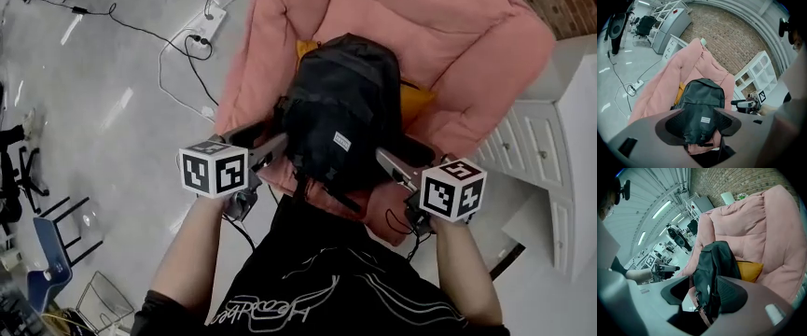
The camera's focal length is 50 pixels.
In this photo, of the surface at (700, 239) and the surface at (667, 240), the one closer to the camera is the surface at (700, 239).
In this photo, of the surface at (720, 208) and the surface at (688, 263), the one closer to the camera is the surface at (720, 208).
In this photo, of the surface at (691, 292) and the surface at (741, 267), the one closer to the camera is the surface at (741, 267).
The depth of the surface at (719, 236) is 0.358 m.
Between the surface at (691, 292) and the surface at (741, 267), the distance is 0.401 m.
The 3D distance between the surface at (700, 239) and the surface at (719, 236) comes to 0.164 m.
